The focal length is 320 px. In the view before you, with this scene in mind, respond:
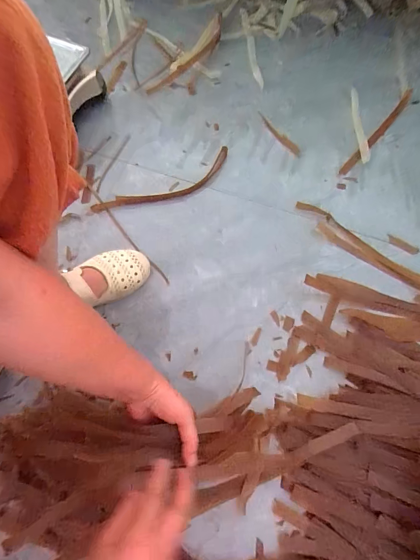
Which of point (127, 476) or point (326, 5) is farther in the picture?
point (326, 5)

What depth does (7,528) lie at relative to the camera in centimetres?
44.7

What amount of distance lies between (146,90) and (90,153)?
23.0 centimetres

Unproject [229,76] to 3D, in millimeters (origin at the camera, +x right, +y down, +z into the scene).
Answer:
(47, -490, 767)

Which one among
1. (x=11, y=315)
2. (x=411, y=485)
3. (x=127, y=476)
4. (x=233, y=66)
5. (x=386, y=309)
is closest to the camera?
(x=11, y=315)

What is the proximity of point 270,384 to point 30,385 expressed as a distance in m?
0.392

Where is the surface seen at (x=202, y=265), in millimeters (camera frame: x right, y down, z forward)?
(-15, -27, 595)

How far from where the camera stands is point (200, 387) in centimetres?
52.1

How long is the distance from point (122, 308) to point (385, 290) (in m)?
0.474

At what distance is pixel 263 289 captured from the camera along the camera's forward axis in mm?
580

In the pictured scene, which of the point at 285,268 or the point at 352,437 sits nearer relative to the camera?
the point at 352,437

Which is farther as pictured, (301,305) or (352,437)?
(301,305)

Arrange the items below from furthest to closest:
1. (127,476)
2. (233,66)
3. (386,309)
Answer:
1. (233,66)
2. (386,309)
3. (127,476)

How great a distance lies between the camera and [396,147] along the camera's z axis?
0.684 meters

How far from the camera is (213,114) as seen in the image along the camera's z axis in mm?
695

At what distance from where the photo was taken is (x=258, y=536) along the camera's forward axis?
0.451 m

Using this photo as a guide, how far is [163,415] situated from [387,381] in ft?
1.158

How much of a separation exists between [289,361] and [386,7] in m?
0.974

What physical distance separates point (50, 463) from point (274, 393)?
0.355 meters

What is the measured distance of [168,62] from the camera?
0.771 m

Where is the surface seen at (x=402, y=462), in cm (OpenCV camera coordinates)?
(27.0, 25.5, 44.6)

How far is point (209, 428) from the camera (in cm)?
41.4

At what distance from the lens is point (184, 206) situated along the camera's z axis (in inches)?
25.38
